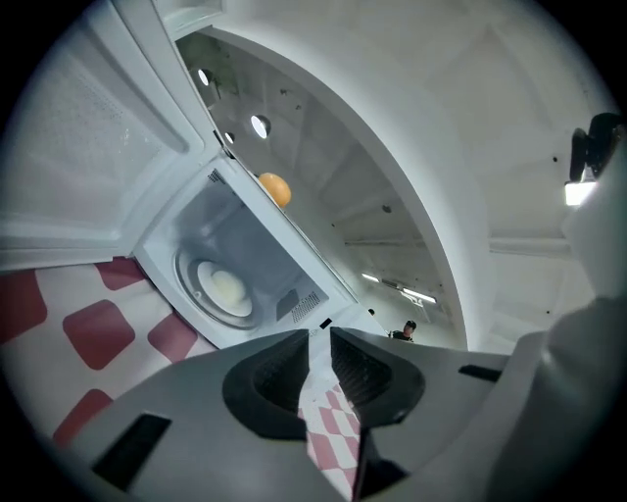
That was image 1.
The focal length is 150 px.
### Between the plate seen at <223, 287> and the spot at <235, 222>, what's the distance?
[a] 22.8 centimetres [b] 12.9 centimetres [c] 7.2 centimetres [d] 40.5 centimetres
a

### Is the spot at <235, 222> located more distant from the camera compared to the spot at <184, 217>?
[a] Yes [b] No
a

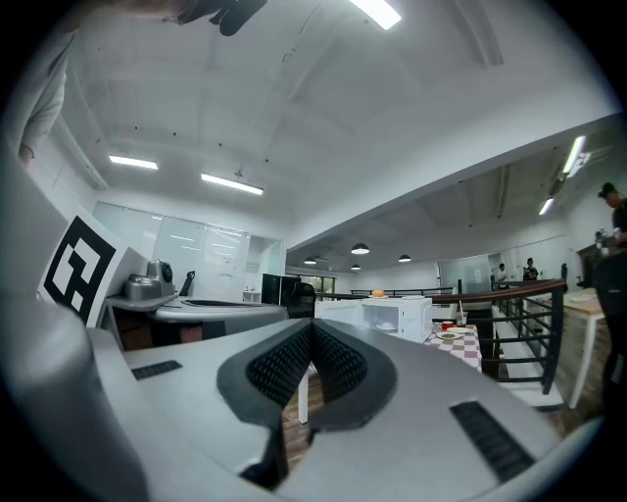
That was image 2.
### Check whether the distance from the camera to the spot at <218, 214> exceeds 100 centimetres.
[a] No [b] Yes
b

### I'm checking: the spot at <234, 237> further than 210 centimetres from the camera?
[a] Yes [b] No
a

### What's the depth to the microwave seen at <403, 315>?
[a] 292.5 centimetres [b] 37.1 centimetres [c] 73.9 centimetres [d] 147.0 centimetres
c

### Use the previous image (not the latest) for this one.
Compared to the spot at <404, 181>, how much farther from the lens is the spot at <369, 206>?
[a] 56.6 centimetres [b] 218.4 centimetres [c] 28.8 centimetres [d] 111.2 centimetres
b

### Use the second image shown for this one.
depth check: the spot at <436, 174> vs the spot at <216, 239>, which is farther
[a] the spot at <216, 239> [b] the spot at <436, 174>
a

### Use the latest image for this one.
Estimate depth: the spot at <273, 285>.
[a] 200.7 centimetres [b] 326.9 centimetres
a

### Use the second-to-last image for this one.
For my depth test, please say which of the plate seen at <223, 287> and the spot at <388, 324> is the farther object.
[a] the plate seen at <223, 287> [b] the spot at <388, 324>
b

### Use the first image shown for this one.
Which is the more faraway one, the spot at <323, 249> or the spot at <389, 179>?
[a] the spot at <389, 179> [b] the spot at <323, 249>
b

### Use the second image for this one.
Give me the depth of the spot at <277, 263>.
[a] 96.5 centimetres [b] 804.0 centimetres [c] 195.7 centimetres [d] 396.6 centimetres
d

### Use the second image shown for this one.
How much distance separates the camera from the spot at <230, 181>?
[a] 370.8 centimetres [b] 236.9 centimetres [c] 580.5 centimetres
b

